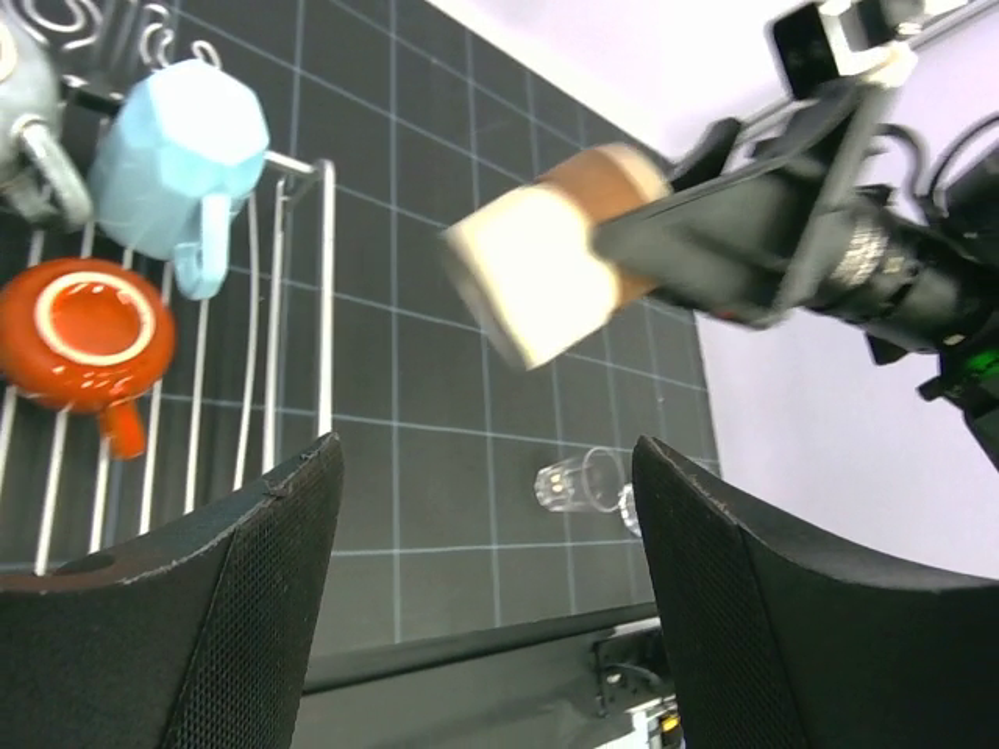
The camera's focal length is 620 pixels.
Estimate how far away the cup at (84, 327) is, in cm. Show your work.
Physical span ≈ 8.0 cm
Endpoints: (60, 409), (105, 261)
Span in pixels = √((105 − 60)² + (409 − 261)²) = 155 px
Distance from the camera = focal length × physical span ÷ span in pixels = 620 × 8.0 ÷ 155 = 32.0 cm
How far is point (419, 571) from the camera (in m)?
0.517
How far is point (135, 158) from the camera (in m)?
0.322
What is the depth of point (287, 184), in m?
0.521
